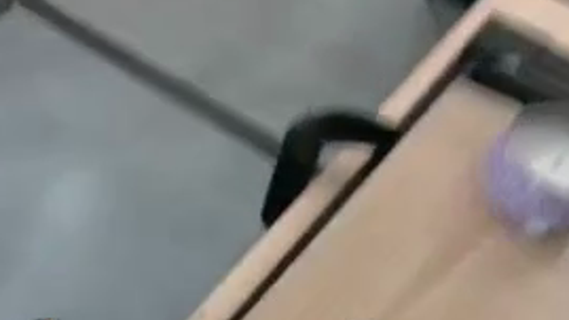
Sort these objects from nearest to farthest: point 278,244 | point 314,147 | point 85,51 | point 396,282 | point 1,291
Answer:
point 396,282, point 278,244, point 314,147, point 1,291, point 85,51

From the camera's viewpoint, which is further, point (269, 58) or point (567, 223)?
point (269, 58)

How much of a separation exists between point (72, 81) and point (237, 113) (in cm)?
45.3

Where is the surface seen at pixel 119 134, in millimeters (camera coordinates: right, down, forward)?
(-420, -67, 1727)

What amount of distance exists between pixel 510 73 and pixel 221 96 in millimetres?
1265

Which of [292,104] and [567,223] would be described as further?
[292,104]

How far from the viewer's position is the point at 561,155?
0.377 meters

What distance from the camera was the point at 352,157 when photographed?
1.961 feet

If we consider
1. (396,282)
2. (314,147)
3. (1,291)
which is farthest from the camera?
(1,291)

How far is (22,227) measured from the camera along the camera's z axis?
148.8 cm

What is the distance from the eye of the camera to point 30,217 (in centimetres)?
151.1

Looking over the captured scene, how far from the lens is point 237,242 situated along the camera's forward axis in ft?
5.188

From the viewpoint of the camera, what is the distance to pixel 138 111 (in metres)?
1.795

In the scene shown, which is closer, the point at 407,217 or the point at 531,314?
the point at 531,314

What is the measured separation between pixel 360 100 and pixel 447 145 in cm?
156.7

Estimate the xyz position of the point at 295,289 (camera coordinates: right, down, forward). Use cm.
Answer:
(0.5, 6.1, 32.9)

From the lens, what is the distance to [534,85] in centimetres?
67.6

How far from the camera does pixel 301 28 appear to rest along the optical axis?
2.139m

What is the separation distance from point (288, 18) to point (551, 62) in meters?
1.517

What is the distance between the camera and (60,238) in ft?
4.883

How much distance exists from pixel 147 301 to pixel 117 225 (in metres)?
0.211

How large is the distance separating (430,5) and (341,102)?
0.566 metres

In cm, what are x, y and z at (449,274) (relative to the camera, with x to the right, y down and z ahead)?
(7.9, 5.7, 35.2)
